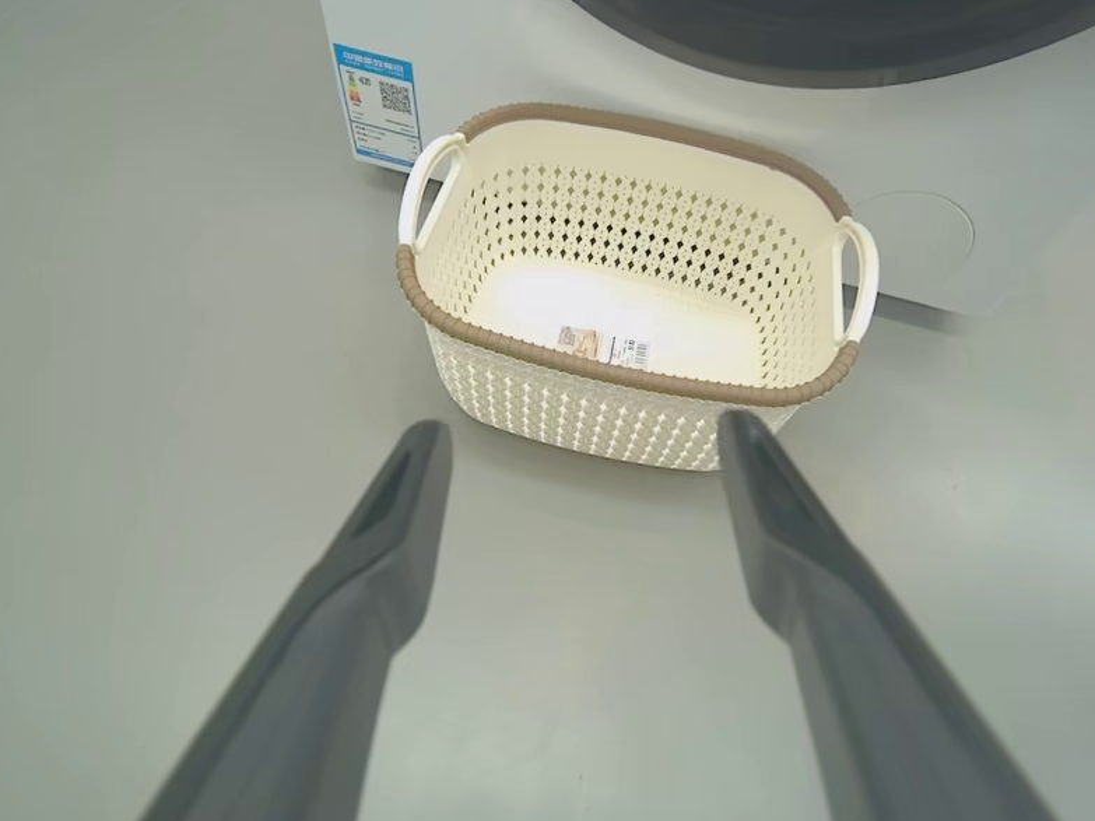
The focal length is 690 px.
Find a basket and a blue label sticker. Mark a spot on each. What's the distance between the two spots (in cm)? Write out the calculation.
Basket: pixel (627, 374), depth ≈ 34.5 cm
Blue label sticker: pixel (376, 104), depth ≈ 54.7 cm
Difference in the image plane ≈ 27.1 cm
Depth difference = 54.7 - 34.5 = 20.2 cm
Straight-line distance = sqrt(difference in the image plane^2 + depth difference^2) = sqrt(27.1^2 + 20.2^2) = 33.8 cm
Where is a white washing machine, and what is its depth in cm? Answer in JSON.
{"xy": [513, 30], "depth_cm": 46.1}
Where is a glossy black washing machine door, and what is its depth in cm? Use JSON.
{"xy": [866, 2], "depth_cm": 36.3}
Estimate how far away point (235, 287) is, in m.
0.535
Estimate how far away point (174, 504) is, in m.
0.431
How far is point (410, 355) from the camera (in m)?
0.514
